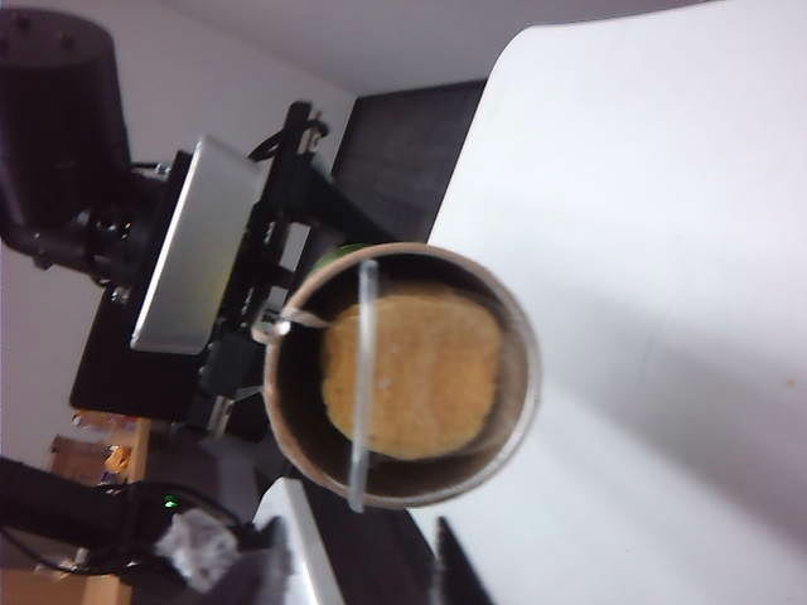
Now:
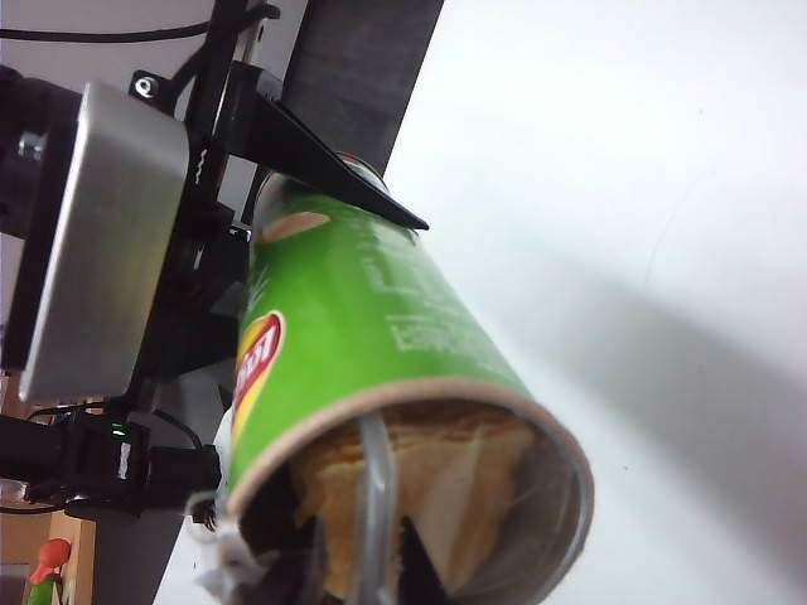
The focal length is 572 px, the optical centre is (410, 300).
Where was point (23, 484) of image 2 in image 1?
[84, 551]
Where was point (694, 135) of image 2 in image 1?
[671, 249]
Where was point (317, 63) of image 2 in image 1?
[359, 163]
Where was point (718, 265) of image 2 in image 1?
[694, 359]
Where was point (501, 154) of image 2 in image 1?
[516, 258]
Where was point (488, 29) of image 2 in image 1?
[506, 153]
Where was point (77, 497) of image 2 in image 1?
[131, 562]
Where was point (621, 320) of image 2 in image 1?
[617, 406]
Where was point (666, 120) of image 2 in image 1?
[649, 236]
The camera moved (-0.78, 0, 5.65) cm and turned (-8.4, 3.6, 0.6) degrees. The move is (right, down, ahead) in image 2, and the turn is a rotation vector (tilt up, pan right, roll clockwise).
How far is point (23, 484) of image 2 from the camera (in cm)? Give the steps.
In image 1: (84, 551)
Lens distortion: small
Corrected for the turn = (84, 551) rotated by (8.4, -3.6, -0.6) degrees = (56, 467)
Parallax in x = 56 - 23 = 33 px
Pixels from centre = 56 - 410 = -354 px
Depth = (focal length × move right - pixels from centre × move ahead) / parallax = (572 × (-0.78) - (-354) × 5.65) / 33 = (-446.16 - (-2000.1)) / 33 = 1553.94 / 33 = 47.1 cm
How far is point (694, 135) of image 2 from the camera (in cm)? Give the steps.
In image 1: (671, 249)
Lens distortion: small
Corrected for the turn = (671, 249) rotated by (8.4, -3.6, -0.6) degrees = (633, 163)
Parallax in x = 633 - 694 = -61 px
Pixels from centre = 633 - 410 = 223 px
Depth = (focal length × move right - pixels from centre × move ahead) / parallax = (572 × (-0.78) - 223 × 5.65) / (-61) = (-446.16 - 1259.95) / (-61) = -1706.11 / (-61) = 28.0 cm
